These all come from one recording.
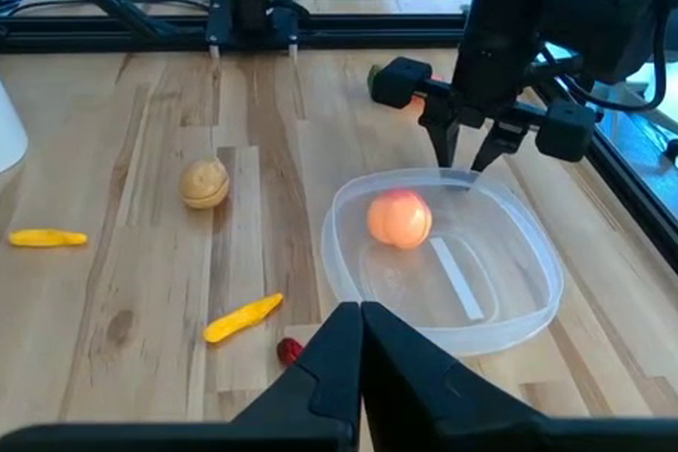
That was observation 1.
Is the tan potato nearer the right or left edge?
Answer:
left
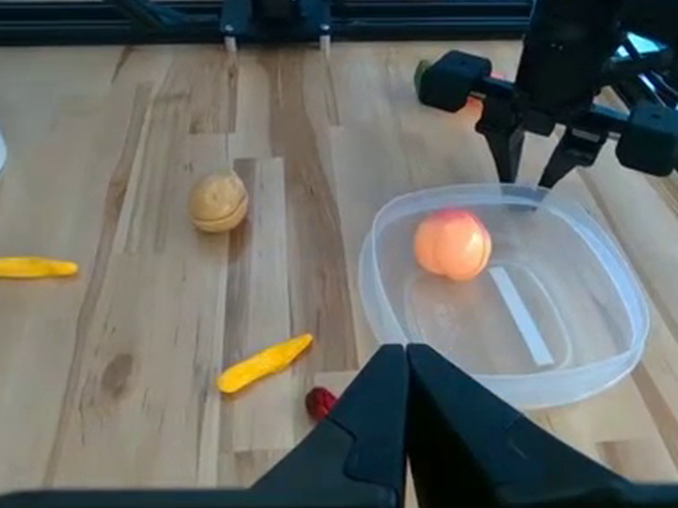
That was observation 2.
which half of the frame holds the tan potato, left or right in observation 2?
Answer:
left
